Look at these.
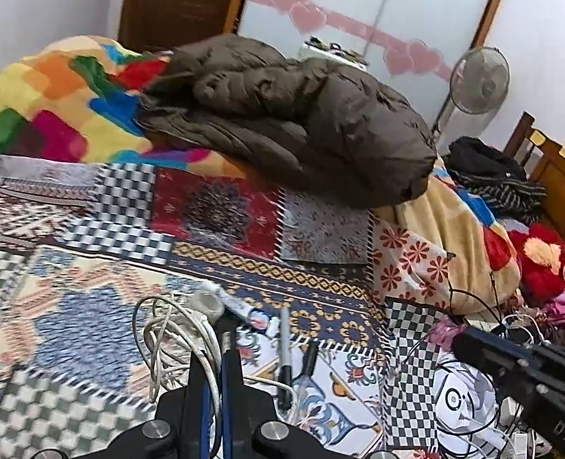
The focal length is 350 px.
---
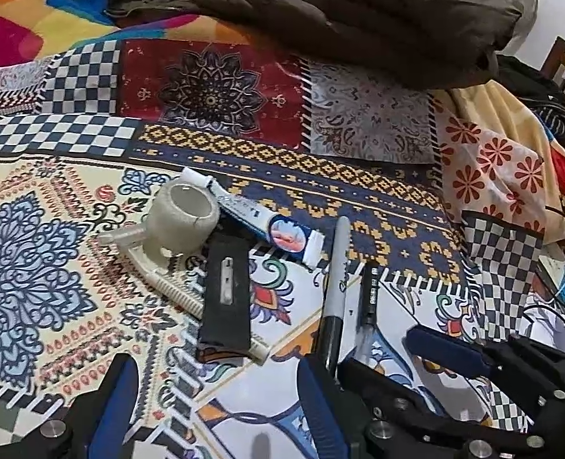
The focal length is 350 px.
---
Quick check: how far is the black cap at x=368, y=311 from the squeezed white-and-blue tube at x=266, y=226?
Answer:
~0.082 metres
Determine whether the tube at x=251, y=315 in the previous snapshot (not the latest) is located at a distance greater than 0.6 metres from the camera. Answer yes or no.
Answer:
No
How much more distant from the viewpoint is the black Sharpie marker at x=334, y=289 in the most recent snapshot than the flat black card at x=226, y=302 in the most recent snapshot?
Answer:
~0.035 metres
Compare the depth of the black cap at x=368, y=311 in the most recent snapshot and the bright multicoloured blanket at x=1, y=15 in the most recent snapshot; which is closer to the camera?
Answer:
The black cap
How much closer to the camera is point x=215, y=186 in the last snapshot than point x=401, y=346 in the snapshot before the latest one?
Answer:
0.290 metres
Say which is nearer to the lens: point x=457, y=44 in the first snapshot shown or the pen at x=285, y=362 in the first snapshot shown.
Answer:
The pen at x=285, y=362 in the first snapshot shown
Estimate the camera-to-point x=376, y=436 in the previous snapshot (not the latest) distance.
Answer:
~0.326 metres
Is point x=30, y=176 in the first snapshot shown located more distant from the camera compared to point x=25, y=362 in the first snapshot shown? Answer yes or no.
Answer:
Yes
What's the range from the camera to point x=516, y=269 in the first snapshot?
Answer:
~0.724 metres
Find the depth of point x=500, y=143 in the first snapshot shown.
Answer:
~1.668 metres
